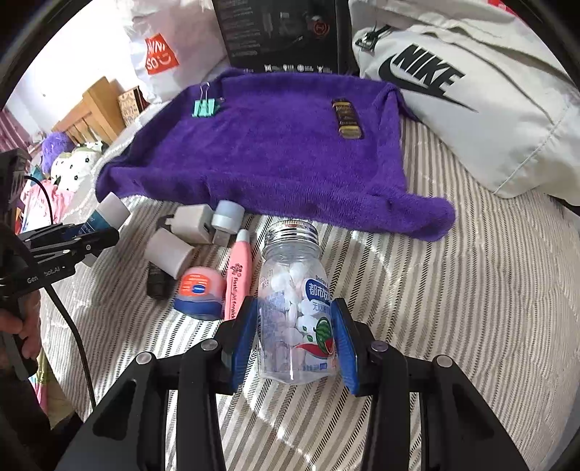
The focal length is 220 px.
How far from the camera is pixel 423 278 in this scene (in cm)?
14.2

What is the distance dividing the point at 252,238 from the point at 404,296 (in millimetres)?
122

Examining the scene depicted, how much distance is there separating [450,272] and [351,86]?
0.243 m

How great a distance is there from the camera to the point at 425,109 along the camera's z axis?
0.184m

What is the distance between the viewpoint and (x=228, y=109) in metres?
0.265

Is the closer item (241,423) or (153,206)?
(241,423)

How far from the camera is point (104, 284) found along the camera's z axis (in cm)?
16.9

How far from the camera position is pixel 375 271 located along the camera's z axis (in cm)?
15.0

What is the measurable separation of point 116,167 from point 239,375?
0.280m

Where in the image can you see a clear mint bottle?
(295, 308)

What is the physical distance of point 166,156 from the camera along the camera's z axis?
237 mm

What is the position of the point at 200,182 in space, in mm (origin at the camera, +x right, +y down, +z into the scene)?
(-76, -52, 163)

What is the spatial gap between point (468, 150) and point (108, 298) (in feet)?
1.303

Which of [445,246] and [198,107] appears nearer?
[445,246]

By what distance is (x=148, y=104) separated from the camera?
1.847ft

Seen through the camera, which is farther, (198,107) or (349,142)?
(198,107)

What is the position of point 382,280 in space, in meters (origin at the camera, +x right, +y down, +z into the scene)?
(0.062, 0.024, 0.146)

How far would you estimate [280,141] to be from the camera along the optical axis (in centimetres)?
21.5
